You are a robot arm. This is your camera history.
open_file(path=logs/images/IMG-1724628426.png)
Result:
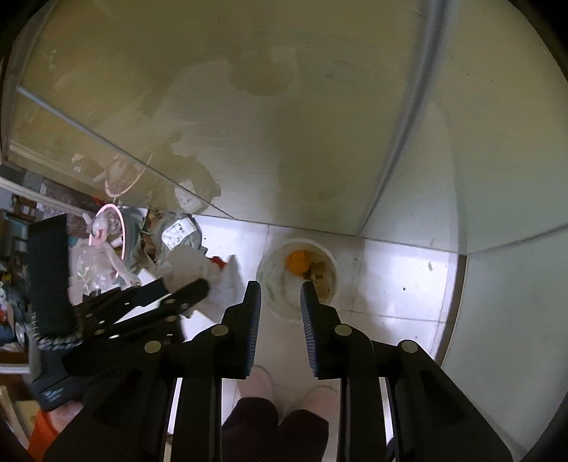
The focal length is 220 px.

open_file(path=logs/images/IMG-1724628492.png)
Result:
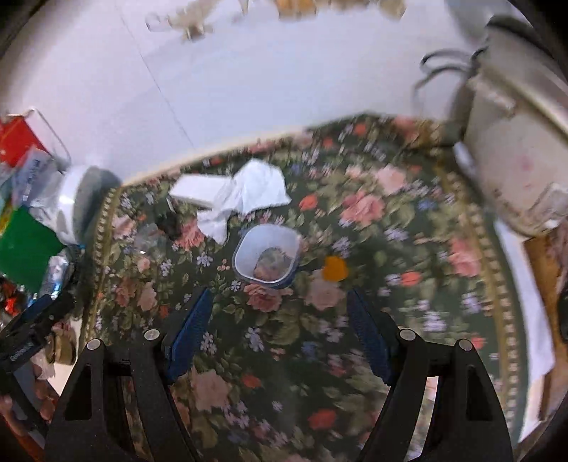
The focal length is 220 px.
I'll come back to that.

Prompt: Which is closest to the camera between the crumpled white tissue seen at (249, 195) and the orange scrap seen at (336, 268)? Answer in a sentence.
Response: It looks like the orange scrap is nearer.

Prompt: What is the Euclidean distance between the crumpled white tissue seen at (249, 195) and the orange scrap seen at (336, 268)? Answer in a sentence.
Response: The distance is about 15.8 centimetres.

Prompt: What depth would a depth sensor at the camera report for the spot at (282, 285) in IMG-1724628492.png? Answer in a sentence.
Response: It's roughly 23.8 centimetres from the lens.

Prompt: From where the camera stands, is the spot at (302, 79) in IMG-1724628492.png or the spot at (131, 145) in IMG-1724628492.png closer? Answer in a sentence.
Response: The nearer one is the spot at (302, 79) in IMG-1724628492.png.

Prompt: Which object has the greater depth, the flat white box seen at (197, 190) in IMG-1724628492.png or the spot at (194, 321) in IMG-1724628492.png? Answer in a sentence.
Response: The flat white box seen at (197, 190) in IMG-1724628492.png is further away.

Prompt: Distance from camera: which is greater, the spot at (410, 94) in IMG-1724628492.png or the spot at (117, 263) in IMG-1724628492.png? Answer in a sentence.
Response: The spot at (117, 263) in IMG-1724628492.png is further.

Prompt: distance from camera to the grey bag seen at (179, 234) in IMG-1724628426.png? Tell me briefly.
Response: Maybe 69.1 centimetres.

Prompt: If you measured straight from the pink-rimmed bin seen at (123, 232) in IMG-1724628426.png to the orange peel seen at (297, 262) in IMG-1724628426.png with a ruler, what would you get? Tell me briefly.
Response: 66.4 centimetres

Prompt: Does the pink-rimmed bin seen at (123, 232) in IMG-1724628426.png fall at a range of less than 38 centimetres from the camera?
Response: Nope.

